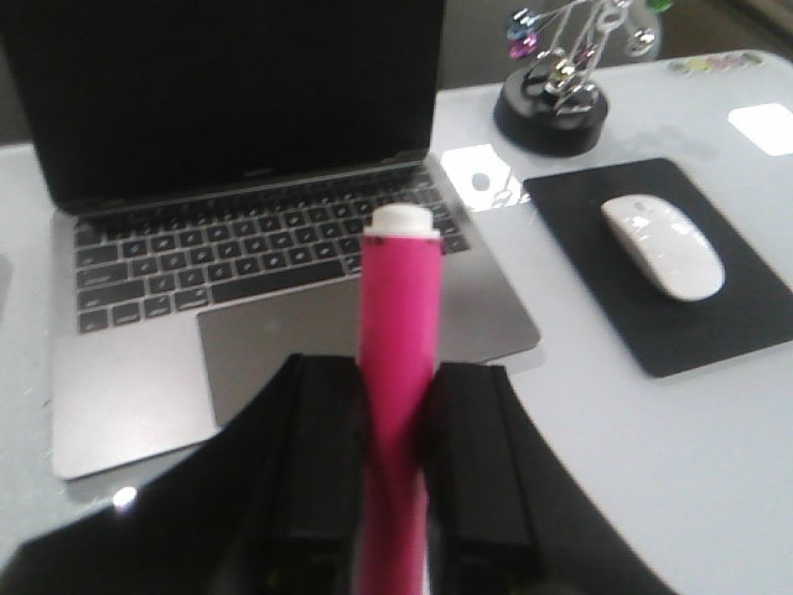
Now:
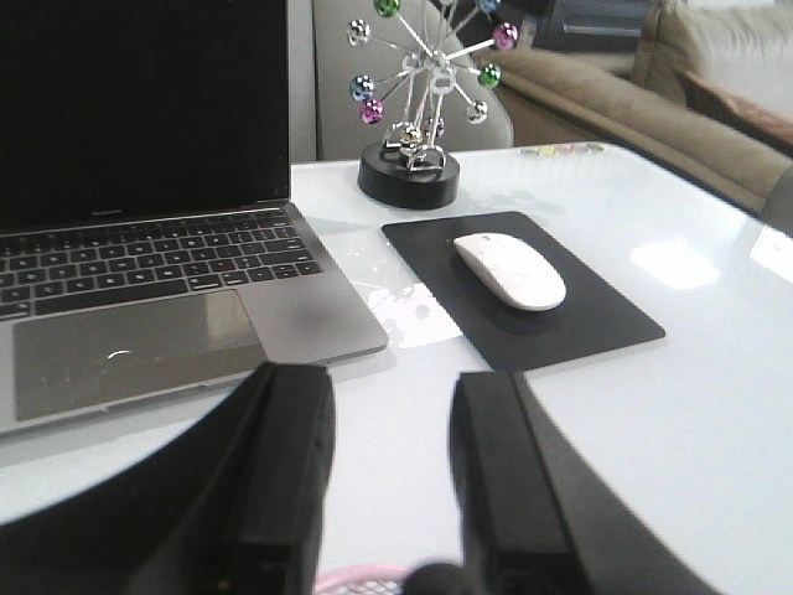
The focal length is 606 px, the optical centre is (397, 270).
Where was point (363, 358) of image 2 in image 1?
[516, 354]
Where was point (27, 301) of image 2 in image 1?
[203, 287]
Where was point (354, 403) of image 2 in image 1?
hidden
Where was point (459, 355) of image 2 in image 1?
[610, 351]
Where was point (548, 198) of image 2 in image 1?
[699, 137]
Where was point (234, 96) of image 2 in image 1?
[384, 50]
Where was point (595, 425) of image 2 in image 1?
[747, 441]
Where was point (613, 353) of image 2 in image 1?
[768, 352]
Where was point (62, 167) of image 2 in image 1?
[216, 133]
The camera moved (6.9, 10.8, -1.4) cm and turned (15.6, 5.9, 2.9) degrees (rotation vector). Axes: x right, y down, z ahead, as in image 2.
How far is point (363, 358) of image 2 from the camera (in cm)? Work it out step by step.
Match in image 1: (516, 354)
Lens distortion: small
Corrected for the turn = (516, 354) rotated by (-15.6, -5.9, -2.9) degrees = (467, 525)
Parallax in y = 525 - 358 = 167 px
Pixels from centre = 525 - 270 = 255 px
Depth = (focal length * move down - pixels from centre * move ahead) / parallax = (606 * 10.8 - 255 * (-1.4)) / 167 = (6544.8 - (-357)) / 167 = 6901.8 / 167 = 41.3 cm
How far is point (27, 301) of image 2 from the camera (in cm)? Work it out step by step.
Match in image 1: (203, 287)
Lens distortion: small
Corrected for the turn = (203, 287) rotated by (-15.6, -5.9, -2.9) degrees = (125, 475)
Parallax in y = 475 - 301 = 174 px
Pixels from centre = 475 - 270 = 205 px
Depth = (focal length * move down - pixels from centre * move ahead) / parallax = (606 * 10.8 - 205 * (-1.4)) / 174 = (6544.8 - (-287)) / 174 = 6831.8 / 174 = 39.3 cm
